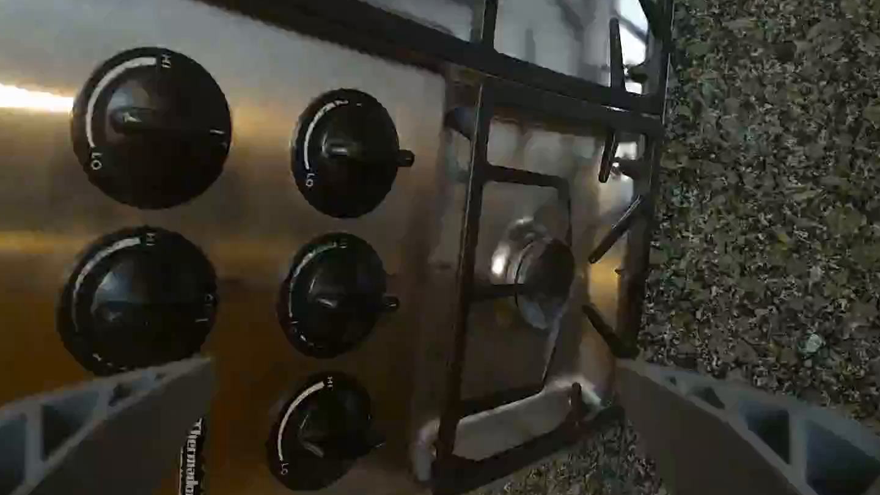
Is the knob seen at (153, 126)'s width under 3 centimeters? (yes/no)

No

